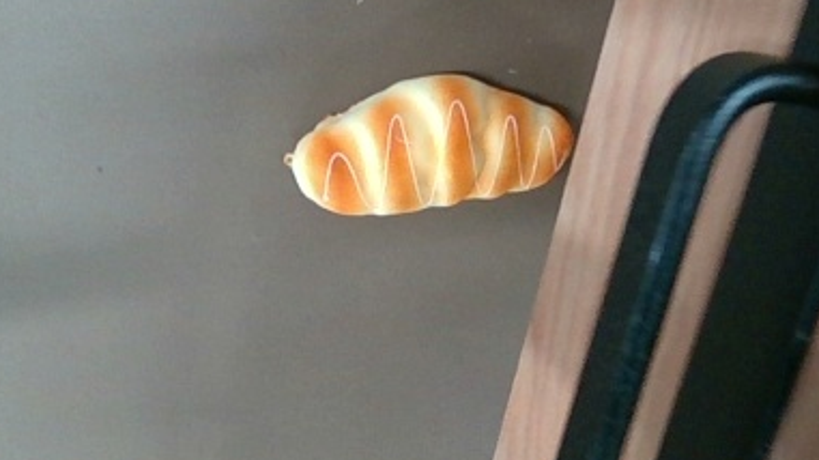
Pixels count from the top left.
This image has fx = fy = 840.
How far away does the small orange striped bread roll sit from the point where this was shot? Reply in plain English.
Roughly 37.2 cm.

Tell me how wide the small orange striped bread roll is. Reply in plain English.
I'd put it at 5.9 cm.

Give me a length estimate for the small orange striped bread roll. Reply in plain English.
About 13.1 cm, I think.

